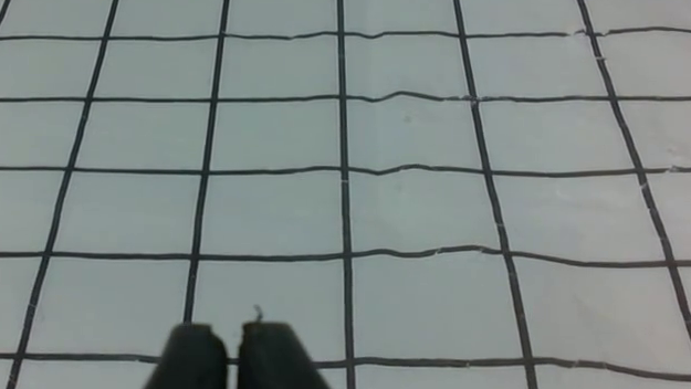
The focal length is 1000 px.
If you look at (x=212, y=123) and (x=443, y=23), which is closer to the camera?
(x=212, y=123)

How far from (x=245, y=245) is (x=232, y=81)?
0.084 m

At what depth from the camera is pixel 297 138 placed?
1.151 feet

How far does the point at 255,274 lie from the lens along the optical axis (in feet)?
1.006

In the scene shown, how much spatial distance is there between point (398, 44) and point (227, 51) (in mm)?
67

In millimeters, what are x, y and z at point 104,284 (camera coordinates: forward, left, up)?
(302, 74, -28)

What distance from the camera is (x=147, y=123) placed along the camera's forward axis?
0.356 meters

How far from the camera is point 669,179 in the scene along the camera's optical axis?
1.119 feet

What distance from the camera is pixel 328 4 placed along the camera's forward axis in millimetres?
410

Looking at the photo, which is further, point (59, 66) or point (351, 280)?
point (59, 66)

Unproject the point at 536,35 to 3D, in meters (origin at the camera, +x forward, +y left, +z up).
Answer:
(0.397, -0.073, 0.062)

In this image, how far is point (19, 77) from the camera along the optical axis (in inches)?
14.69

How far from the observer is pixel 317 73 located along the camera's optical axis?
378 millimetres

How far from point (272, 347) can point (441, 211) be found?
0.224 meters

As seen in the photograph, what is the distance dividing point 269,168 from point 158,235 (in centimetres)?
4.7

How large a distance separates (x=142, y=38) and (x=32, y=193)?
93 millimetres

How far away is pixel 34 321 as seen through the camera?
11.43 inches

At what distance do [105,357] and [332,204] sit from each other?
0.295 feet

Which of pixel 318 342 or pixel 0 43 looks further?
pixel 0 43

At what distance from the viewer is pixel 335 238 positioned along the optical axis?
0.318 meters

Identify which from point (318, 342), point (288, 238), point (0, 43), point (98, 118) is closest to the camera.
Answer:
point (318, 342)

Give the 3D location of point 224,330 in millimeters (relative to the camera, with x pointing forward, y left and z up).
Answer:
(290, 35, -40)

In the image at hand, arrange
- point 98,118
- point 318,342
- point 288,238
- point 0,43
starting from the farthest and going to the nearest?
point 0,43, point 98,118, point 288,238, point 318,342
